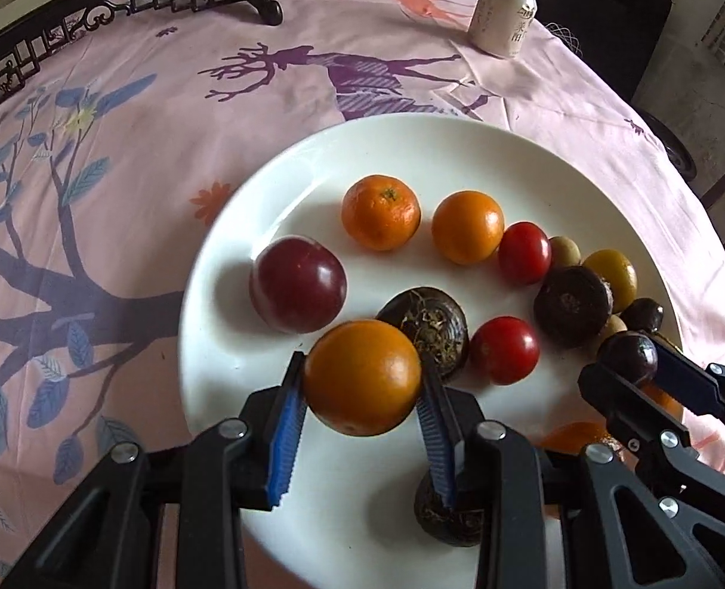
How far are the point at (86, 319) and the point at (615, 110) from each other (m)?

roughly 0.513m

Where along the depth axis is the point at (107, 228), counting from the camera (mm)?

roughly 174mm

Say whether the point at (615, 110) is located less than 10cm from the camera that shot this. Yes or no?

no

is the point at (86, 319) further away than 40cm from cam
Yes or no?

no

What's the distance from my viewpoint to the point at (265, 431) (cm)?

roughly 8.3cm

